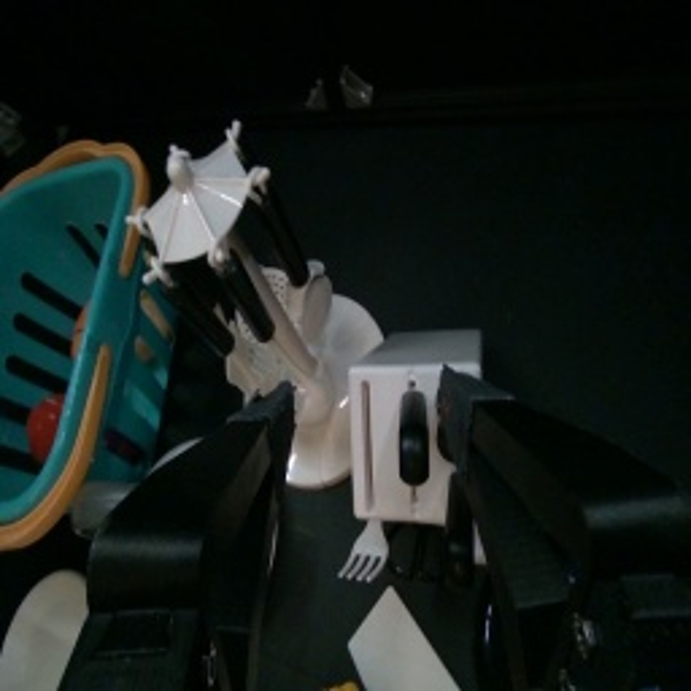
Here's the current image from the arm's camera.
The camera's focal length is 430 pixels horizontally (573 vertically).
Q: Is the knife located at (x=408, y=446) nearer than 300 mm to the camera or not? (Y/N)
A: Y
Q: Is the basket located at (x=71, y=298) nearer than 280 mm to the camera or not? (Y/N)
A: N
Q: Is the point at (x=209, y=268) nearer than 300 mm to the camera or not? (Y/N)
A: Y
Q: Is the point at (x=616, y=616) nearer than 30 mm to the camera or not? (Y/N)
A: N
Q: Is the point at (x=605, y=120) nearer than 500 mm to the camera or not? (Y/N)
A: Y
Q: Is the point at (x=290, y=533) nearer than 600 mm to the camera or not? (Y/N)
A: Y
